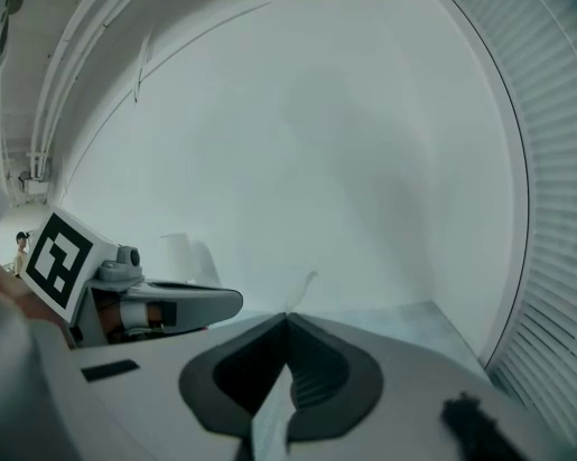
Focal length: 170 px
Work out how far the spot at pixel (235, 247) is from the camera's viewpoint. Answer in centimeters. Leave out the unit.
62.8

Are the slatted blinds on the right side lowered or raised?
Lowered

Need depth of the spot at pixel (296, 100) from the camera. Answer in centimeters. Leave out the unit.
48.4

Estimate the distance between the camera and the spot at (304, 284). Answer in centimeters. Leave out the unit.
59.3

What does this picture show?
A wide-angle view from a gripper facing a plain pale wall, with a second device carrying a black-and-white marker on the left and slatted blinds on the right.

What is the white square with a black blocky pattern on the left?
It is a printed square marker, like the fiducial tags that cameras use for tracking.

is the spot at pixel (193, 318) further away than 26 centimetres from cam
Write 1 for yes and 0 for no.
0

